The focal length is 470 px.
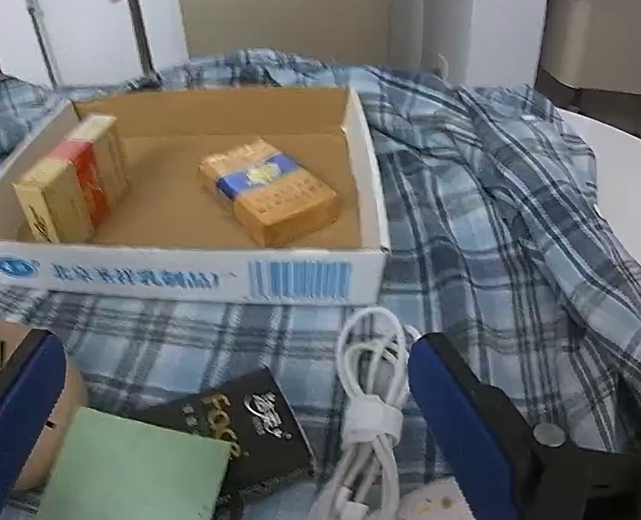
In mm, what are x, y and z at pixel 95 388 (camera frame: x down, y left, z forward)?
(64, 103, 197)

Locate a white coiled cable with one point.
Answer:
(367, 430)

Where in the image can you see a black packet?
(234,421)

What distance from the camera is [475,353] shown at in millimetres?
208

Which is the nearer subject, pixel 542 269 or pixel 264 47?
pixel 542 269

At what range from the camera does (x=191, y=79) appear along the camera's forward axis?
0.384 metres

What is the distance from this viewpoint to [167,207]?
0.296m

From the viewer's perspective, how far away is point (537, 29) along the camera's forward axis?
113.1 centimetres

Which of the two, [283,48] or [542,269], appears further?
[283,48]

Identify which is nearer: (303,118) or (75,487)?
(75,487)

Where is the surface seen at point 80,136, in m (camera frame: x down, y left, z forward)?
(-0.077, 0.150, 0.257)

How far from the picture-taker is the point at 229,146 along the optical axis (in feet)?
1.148

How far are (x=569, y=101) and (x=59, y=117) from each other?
190.5cm

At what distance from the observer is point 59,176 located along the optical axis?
228 millimetres

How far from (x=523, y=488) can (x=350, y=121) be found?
0.305 meters

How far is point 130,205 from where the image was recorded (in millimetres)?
296

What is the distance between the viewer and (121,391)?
0.199 m

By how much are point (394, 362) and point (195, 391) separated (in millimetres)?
91

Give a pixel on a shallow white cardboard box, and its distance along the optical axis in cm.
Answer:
(174,282), 22.6 cm

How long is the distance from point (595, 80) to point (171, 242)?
4.907 feet
